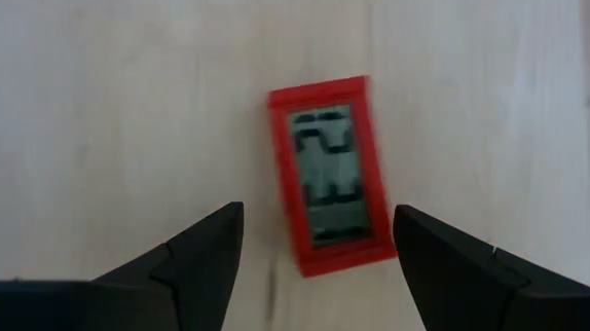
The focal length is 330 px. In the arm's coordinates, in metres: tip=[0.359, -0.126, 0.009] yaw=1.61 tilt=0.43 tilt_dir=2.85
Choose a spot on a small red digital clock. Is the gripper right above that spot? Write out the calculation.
Small red digital clock: at (332, 188)
Where the gripper would land: (316, 217)
Error right in the image: about 0.005 m
Error up in the image: about 0.010 m
Image right, in the arm's axes = (cos(yaw), sin(yaw)) = (cos(1.61), sin(1.61)) = (-0.039, 0.999)
Image up, in the arm's axes = (-sin(yaw), cos(yaw)) = (-0.999, -0.039)
Move = error right * image right + error up * image up = 0.005 * (-0.039, 0.999) + 0.010 * (-0.999, -0.039) = (-0.010, 0.005) m
New position = tip + move = (0.359, -0.126) + (-0.010, 0.005) = (0.349, -0.121) m
Length of the move = sqrt((-0.010)^2 + 0.005^2) = 0.011 m
Lined up (within 0.02 m)? 0.011 < 0.02, so yes
